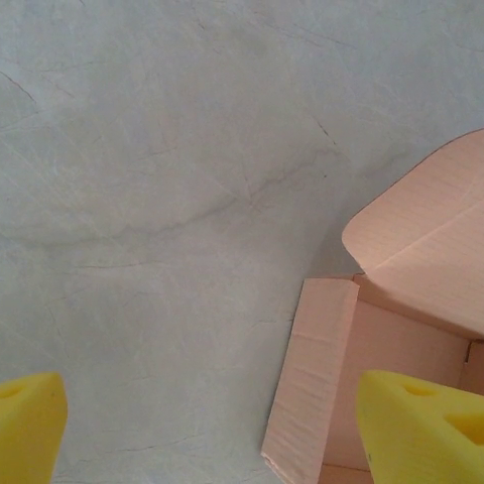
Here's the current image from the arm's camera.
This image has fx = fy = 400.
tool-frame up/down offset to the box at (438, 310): 6.3 centimeters down.
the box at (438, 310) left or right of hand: Right.
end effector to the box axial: 12.1 centimeters.
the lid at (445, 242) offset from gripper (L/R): 10.3 centimeters to the right.
